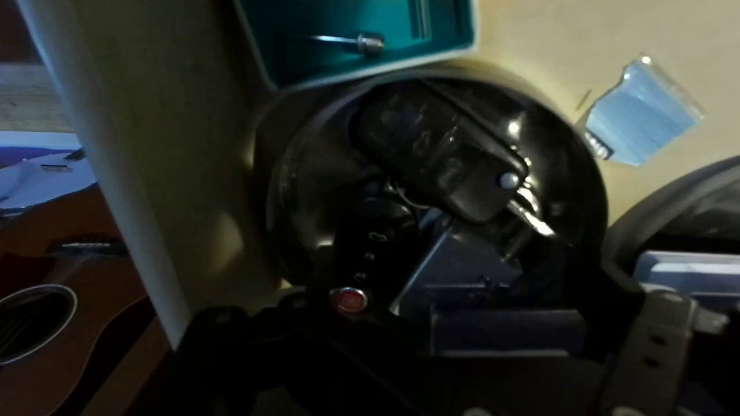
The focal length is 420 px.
pixel of the green box = (324, 60)
bowl pixel = (318, 149)
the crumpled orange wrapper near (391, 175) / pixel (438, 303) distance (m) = Crumpled orange wrapper not visible
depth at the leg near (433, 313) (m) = Not in the image
